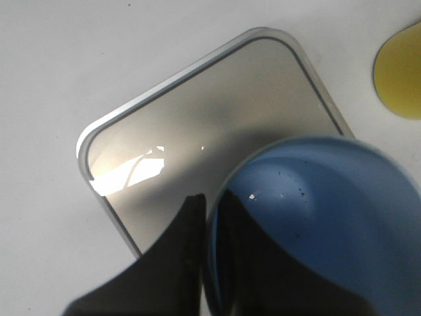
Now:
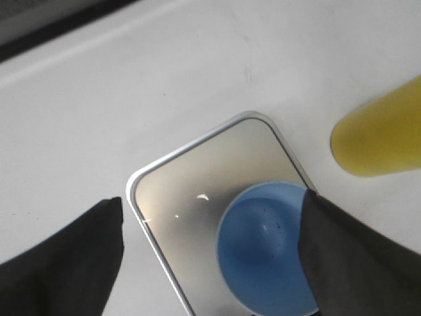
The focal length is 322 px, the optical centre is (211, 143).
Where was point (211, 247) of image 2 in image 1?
hidden
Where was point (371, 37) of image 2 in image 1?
out of view
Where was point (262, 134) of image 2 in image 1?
[280, 61]
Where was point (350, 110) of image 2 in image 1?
[400, 24]
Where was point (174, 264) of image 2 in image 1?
hidden
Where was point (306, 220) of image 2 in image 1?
on the gripper
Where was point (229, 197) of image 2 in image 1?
[232, 158]
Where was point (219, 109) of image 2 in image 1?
[213, 26]
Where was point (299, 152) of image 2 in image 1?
[328, 87]
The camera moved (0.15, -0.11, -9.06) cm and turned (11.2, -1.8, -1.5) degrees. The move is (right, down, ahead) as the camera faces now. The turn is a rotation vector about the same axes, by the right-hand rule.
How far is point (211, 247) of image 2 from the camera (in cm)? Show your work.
In image 1: hidden, so can't triangulate
Depth by eye ≈ 25.4 cm
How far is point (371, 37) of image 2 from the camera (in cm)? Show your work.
In image 1: out of view, so can't triangulate
Depth by eye ≈ 34.1 cm
